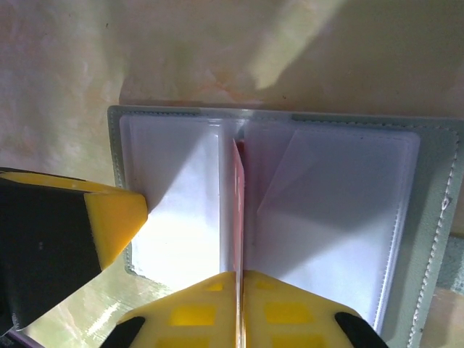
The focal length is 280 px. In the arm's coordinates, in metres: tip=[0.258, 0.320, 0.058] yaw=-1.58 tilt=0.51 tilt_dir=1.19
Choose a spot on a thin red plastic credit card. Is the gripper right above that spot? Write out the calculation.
Thin red plastic credit card: pixel (238, 210)
Where the gripper would land: (277, 237)
Offset right in the picture ≈ -0.017 m
Offset up in the picture ≈ 0.012 m
Picture right, in the arm's axes = (cos(yaw), sin(yaw)) = (cos(-1.58), sin(-1.58)) = (-0.009, -1.000)
Picture up, in the arm's axes = (-sin(yaw), cos(yaw)) = (1.000, -0.009)
Move = offset right · picture right + offset up · picture up = -0.017 · (-0.009, -1.000) + 0.012 · (1.000, -0.009) = (0.012, 0.017) m
New position = tip + move = (0.258, 0.320) + (0.012, 0.017) = (0.270, 0.337) m
Distance to move = √(0.012² + 0.017²) = 0.021 m
Lined up (within 0.02 m)? 0.021 ≥ 0.02, so no
